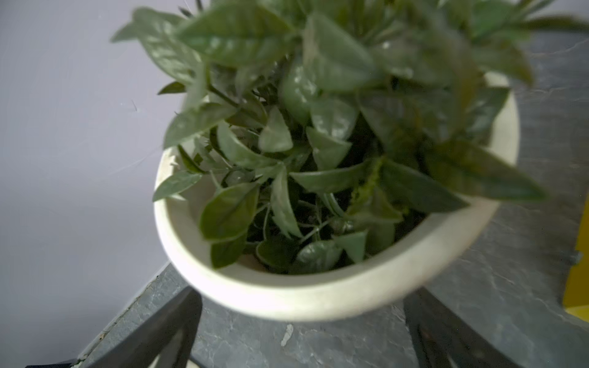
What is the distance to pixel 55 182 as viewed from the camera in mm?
186

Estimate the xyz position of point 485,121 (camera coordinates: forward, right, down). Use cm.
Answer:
(6.2, 5.6, -1.7)

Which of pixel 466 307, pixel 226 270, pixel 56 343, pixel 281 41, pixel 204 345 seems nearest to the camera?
pixel 281 41

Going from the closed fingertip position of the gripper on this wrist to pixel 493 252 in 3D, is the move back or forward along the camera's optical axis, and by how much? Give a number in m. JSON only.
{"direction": "forward", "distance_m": 0.073}

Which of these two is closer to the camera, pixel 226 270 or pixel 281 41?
pixel 281 41

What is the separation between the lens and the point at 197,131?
6.5 centimetres

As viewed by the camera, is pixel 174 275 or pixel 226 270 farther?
pixel 174 275

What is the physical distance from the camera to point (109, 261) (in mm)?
238

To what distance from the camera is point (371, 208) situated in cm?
6.5

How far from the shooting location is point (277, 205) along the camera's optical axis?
0.07 meters

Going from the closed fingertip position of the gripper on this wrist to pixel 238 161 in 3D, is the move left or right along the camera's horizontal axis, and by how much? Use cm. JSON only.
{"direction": "left", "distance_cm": 1.9}

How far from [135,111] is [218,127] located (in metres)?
0.20

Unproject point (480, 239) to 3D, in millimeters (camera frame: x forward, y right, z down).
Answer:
(174, 154, 46)

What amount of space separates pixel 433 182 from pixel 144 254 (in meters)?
0.32

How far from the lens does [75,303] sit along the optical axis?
0.24 meters

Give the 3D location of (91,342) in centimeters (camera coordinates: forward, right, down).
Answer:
(25.6, -25.6, 18.7)

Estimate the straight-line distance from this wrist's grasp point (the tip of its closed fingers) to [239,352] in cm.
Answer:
14.2

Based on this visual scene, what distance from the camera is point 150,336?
0.06m

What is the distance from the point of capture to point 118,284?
0.828ft

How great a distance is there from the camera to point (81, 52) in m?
0.17

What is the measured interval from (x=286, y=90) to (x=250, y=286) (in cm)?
6.0

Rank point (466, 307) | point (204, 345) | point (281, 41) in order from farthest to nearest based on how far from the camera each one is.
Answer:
1. point (204, 345)
2. point (466, 307)
3. point (281, 41)

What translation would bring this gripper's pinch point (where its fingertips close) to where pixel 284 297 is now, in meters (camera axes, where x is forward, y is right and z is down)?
(-0.031, -0.003, -0.018)

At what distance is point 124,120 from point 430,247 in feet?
0.87

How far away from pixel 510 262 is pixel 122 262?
0.39 meters

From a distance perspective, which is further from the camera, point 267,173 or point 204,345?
point 204,345

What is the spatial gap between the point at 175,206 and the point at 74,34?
17.6 cm
